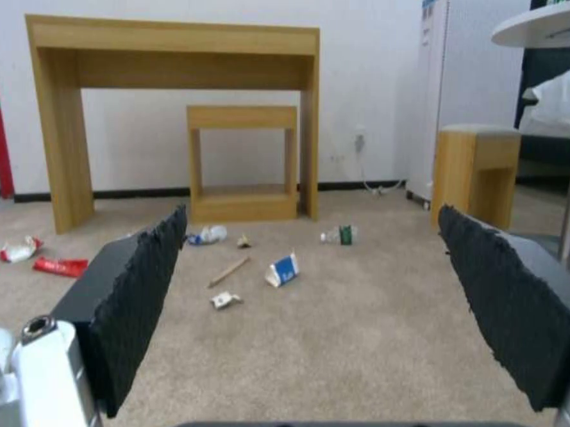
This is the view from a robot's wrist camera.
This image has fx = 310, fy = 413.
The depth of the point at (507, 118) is 6.2 feet.
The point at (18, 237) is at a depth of 5.0 feet.
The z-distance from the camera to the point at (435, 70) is 6.0 feet.
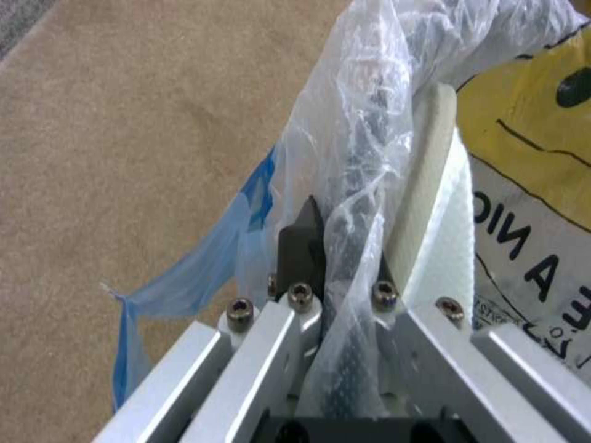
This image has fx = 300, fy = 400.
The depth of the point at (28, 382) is 1.0 feet.
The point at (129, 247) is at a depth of 1.2 feet.
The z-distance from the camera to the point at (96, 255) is 1.2 feet.
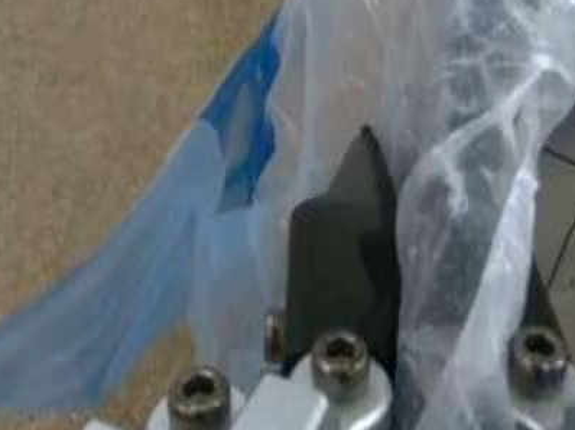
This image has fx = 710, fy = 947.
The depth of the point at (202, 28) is 1.5 feet.
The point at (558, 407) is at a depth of 0.3 feet.
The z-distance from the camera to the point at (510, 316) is 0.3 feet.
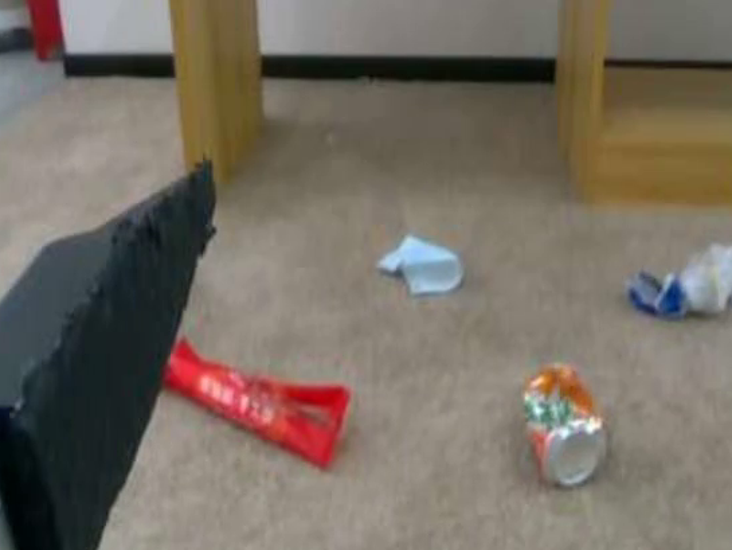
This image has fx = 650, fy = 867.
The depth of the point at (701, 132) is 3.4 feet.
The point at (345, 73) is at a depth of 5.3 feet.
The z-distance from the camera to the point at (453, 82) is 5.2 feet.
